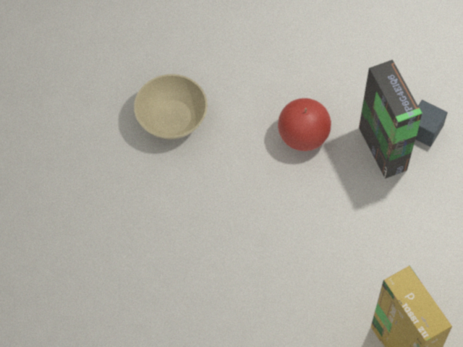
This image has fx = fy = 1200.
1. depth of the box @ [389, 118]
Report lengths in metres.
1.66 metres.
2. How far is the bowl @ [171, 106] away from the block @ [430, 123]? Report lengths in metres.
0.39 metres.
3. How far from the camera would you say the block @ [430, 123] is? Report lengths in metres.
1.77 metres.
4. Distance of the bowl @ [171, 106] from the lens? Report lengths in metres.
1.83 metres.
5. How far is the spot at [396, 162] from where the picture was taken? Report lengths in metres.
1.74 metres.
6. Estimate how far from the lens the spot at [378, 44] is. Report lengths in metres.
1.89 metres.
